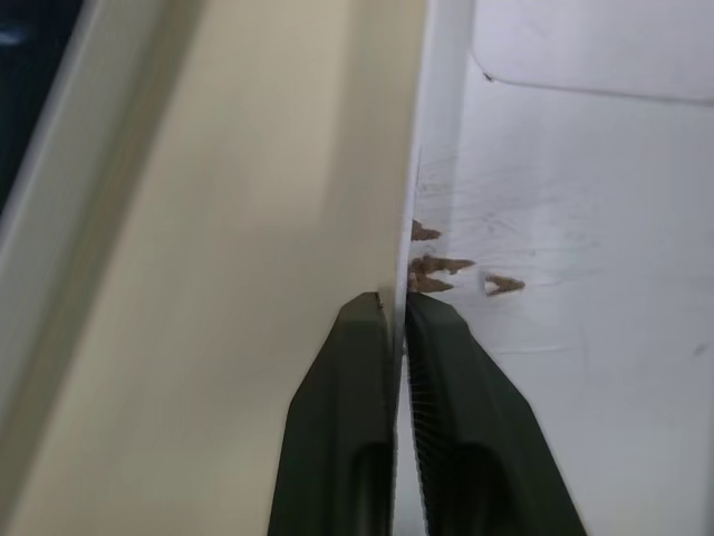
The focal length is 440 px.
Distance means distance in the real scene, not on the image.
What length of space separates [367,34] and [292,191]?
2.01 inches

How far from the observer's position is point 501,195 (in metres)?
0.122

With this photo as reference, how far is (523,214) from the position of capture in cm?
12.2

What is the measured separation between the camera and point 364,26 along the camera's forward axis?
126 millimetres

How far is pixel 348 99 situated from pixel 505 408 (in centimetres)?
9.3

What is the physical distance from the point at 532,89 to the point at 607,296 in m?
0.063

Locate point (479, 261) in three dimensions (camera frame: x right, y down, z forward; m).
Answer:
(0.035, -0.001, 0.119)

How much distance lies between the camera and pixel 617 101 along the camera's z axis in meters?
0.130

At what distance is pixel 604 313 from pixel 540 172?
0.043m

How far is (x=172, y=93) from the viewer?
0.123 meters

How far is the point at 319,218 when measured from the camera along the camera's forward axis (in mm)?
120

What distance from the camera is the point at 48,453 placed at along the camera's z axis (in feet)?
0.363

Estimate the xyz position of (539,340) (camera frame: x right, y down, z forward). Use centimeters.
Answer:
(5.1, 2.0, 11.9)

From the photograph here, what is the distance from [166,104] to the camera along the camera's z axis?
0.123 m

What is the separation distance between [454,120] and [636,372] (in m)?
0.085

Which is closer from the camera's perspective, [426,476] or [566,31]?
[426,476]

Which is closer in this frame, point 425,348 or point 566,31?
point 425,348

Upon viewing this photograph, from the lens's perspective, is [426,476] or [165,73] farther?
[165,73]

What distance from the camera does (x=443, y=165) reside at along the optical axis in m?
0.120

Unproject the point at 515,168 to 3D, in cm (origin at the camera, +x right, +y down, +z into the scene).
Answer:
(4.7, -2.8, 12.4)
